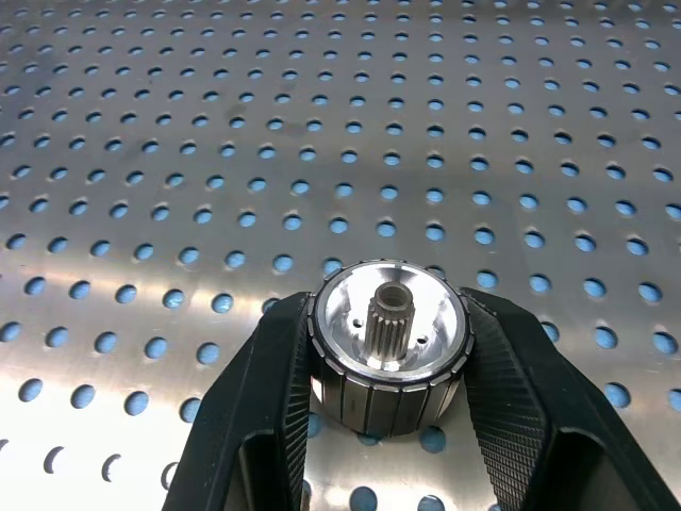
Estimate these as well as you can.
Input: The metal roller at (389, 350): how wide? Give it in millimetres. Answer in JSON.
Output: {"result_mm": 33}
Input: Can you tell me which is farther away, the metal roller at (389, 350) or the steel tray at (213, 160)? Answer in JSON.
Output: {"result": "steel tray"}
